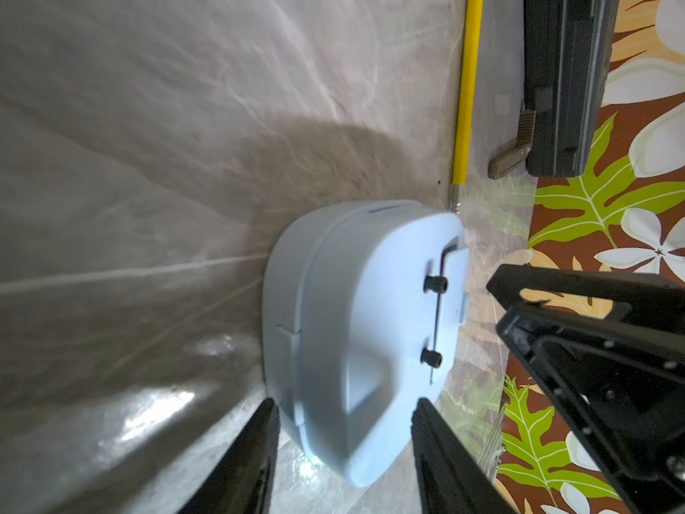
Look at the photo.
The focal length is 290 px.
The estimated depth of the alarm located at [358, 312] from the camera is 8cm.
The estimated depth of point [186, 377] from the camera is 8cm.
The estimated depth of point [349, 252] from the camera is 8cm.
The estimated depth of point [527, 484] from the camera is 62cm.
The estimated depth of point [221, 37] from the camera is 8cm.
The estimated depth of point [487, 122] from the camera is 25cm.
